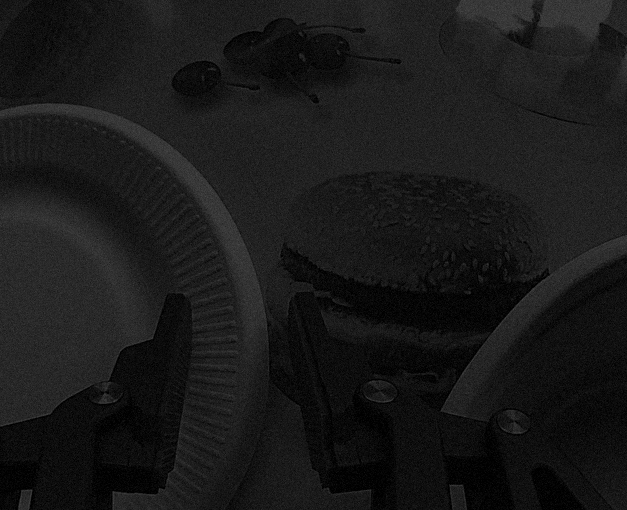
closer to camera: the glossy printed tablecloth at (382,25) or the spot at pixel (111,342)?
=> the spot at pixel (111,342)
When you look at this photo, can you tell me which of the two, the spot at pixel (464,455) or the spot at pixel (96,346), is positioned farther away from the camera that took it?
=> the spot at pixel (96,346)
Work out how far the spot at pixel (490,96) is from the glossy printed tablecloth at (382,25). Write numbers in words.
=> five centimetres
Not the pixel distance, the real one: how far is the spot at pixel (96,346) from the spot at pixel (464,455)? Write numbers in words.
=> eleven centimetres
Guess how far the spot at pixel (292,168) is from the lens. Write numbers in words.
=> fifteen centimetres
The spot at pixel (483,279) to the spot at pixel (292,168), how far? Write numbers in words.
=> seven centimetres
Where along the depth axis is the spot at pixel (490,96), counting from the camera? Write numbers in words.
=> fifteen centimetres
